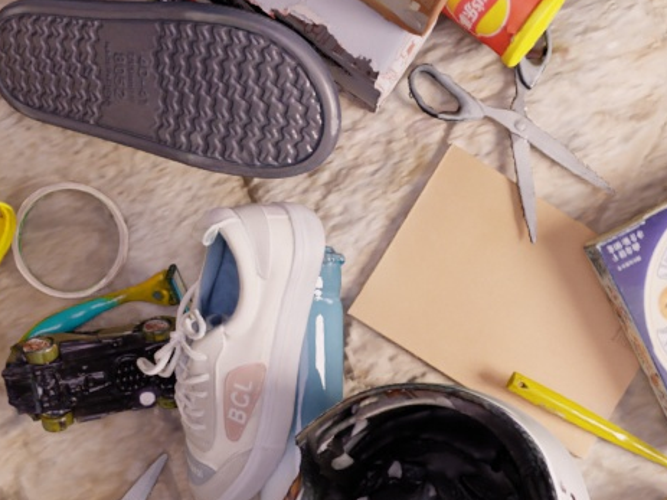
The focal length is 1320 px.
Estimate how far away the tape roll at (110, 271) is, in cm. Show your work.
Opposite edges: (11, 245), (130, 244)
Actual size parallel to the image plane ≈ 8.8 cm
Size in pixels = √((130 − 11)² + (245 − 244)²) = 119 px
Distance = focal length × actual size ÷ size in pixels = 1320 × 8.8 ÷ 119 = 97.6 cm
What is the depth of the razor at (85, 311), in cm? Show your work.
Opposite edges: (22, 339), (180, 275)
Actual size parallel to the image plane ≈ 12.6 cm
Size in pixels = √((180 − 22)² + (339 − 275)²) = 170 px
Distance = focal length × actual size ÷ size in pixels = 1320 × 12.6 ÷ 170 = 97.8 cm
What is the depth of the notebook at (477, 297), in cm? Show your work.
Opposite edges: (397, 229), (634, 377)
Actual size parallel to the image plane ≈ 20.9 cm
Size in pixels = √((634 − 397)² + (377 − 229)²) = 279 px
Distance = focal length × actual size ÷ size in pixels = 1320 × 20.9 ÷ 279 = 98.9 cm
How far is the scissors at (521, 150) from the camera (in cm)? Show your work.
Opposite edges: (407, 74), (609, 188)
Actual size parallel to the image plane ≈ 17.0 cm
Size in pixels = √((609 − 407)² + (188 − 74)²) = 232 px
Distance = focal length × actual size ÷ size in pixels = 1320 × 17.0 ÷ 232 = 96.7 cm
